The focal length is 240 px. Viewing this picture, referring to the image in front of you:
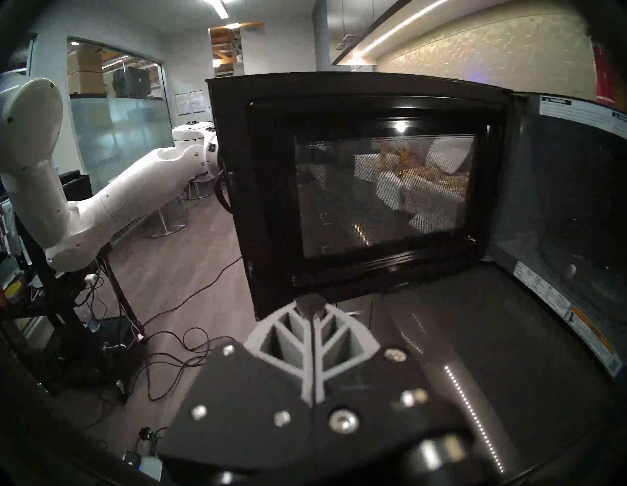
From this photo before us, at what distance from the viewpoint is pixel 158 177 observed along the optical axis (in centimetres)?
37.9

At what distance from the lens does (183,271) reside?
6.665 feet

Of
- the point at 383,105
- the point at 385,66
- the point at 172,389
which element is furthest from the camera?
the point at 385,66

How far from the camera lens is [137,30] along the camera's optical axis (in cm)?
276.7

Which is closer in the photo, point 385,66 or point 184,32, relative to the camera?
point 385,66

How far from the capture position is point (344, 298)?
353 mm

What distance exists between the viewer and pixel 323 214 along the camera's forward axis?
304 mm

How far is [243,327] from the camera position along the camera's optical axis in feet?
4.718

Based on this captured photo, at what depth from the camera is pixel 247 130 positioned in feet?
0.749

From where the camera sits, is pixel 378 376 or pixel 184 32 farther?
pixel 184 32

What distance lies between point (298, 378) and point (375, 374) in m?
0.022

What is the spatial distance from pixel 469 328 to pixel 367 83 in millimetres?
333

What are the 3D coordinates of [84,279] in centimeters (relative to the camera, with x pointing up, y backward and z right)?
(-18.8, -89.9, -100.7)

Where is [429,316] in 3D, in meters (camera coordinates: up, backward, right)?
(-0.114, -0.326, 0.172)

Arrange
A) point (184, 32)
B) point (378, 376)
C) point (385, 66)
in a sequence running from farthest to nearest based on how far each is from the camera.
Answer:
point (184, 32) > point (385, 66) > point (378, 376)

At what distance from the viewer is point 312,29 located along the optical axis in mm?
3796

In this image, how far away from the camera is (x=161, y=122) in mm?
3865

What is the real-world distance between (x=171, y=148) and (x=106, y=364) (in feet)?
3.948

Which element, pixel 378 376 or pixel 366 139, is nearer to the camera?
pixel 378 376

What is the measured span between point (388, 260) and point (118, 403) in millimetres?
1450

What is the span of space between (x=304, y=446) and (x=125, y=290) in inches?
94.68

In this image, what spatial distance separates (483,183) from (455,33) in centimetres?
91.9

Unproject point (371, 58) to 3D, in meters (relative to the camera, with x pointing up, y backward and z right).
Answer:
(1.269, -1.547, 0.434)
